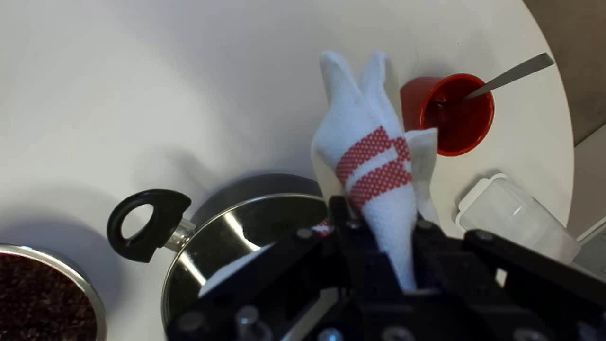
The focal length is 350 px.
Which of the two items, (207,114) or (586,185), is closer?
(207,114)

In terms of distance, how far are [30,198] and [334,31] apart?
40.7 centimetres

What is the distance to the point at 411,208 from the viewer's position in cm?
13.1

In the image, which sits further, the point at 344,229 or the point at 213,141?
the point at 213,141

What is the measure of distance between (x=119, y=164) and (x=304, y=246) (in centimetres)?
37.2

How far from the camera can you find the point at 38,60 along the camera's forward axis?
364 millimetres

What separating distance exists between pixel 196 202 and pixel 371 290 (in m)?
0.390

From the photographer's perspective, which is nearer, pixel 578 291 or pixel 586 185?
pixel 578 291

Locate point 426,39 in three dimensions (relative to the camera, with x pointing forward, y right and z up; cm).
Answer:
(43.9, 15.5, 16.6)

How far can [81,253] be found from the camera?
0.437 m

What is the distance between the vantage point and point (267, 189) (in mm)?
380

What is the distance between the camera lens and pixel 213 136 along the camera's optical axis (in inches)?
16.72

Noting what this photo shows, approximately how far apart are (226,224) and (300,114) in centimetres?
16.8

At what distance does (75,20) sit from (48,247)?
0.884 ft

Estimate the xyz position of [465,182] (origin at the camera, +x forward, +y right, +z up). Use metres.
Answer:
(0.526, 0.245, -0.017)

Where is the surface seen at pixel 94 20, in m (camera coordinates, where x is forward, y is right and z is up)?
(0.363, -0.217, 0.158)

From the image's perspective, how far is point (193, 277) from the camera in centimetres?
37.5

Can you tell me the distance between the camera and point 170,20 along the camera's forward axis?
37.6 cm

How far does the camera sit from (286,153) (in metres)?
0.452

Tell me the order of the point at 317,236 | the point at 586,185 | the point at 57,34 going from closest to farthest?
the point at 317,236
the point at 57,34
the point at 586,185

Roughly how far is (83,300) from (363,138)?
438 millimetres

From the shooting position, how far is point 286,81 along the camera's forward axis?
422 mm

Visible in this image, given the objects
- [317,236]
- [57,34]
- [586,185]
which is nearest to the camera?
[317,236]
